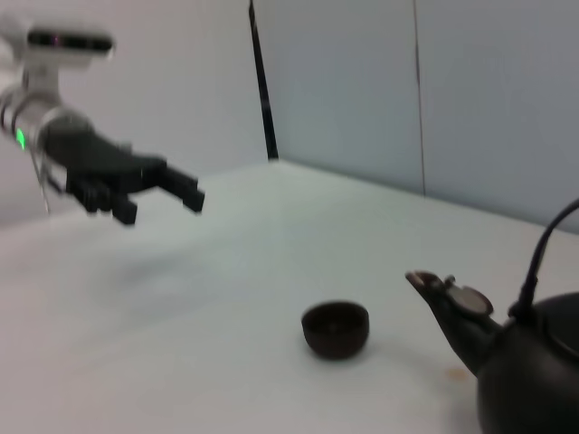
Input: Which is nearer to the camera, would you say: the surface at (297, 182) or the surface at (422, 174)? Answer in a sentence.
Output: The closer one is the surface at (422, 174).
Input: Which is nearer to the camera, would you say: the surface at (37, 146) or the surface at (523, 363)? Answer in a sentence.
Output: The closer one is the surface at (523, 363).
Input: Which is nearer to the camera, would you say: the surface at (491, 225) or the surface at (543, 260)? Answer in a sentence.
Output: The closer one is the surface at (543, 260).
Input: How far off is the surface at (523, 363) from the surface at (543, 260)? (in m) A rough figure will do. Answer in a sentence.
Output: I'd say 0.29 m.
Input: Would you say the surface at (29, 349) lies more than 0.3 m from where the camera is? Return a boolean.
Output: True
